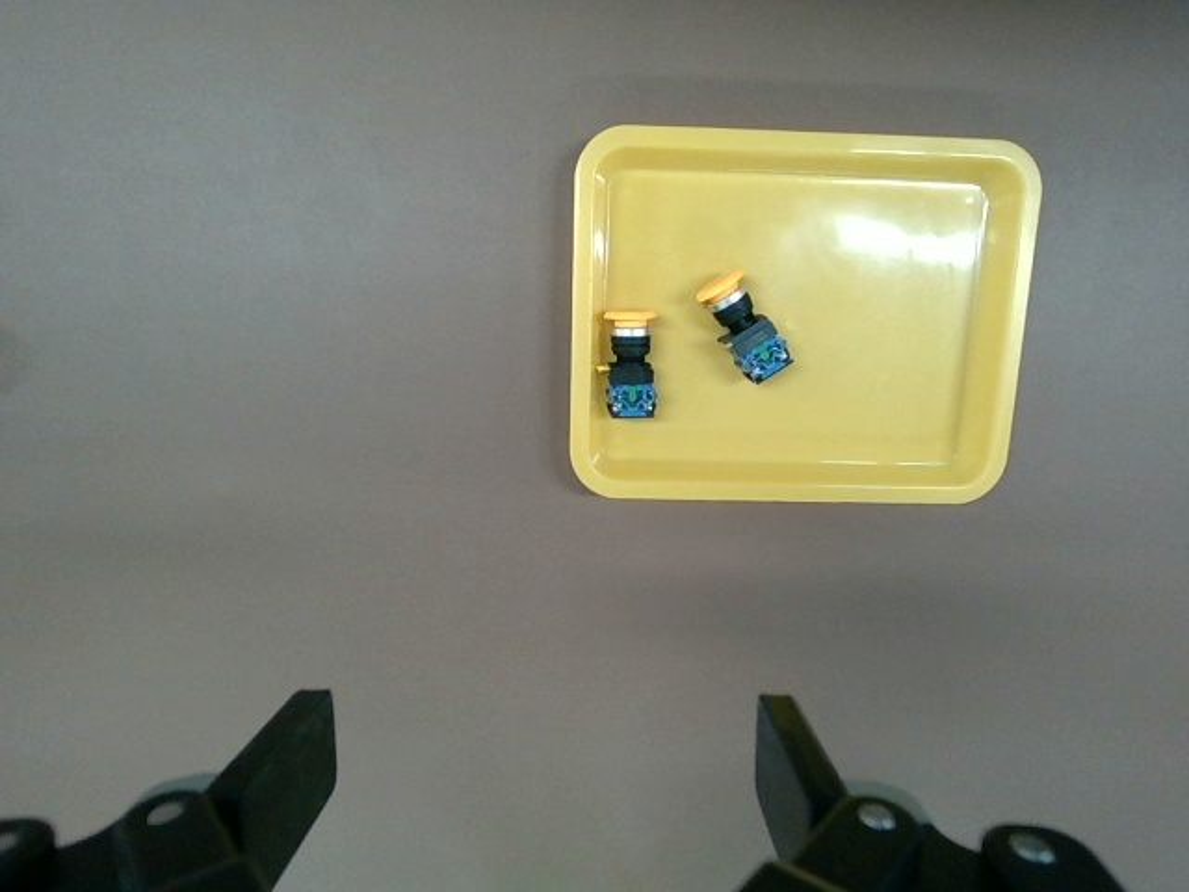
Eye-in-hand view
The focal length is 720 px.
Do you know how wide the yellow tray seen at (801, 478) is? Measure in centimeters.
33.8
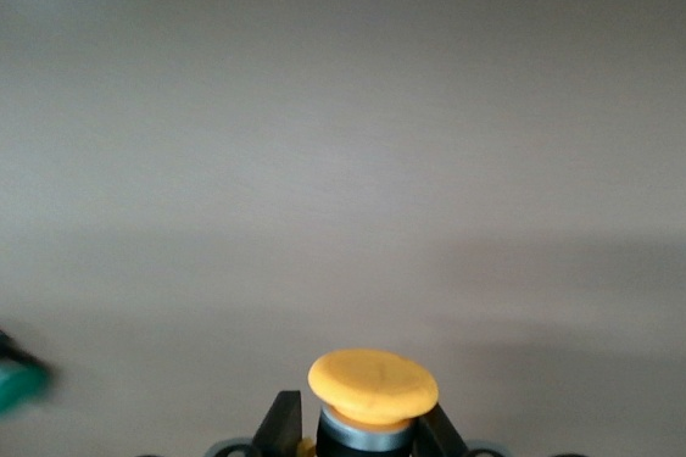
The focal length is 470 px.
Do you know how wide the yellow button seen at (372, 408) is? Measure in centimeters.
3.6
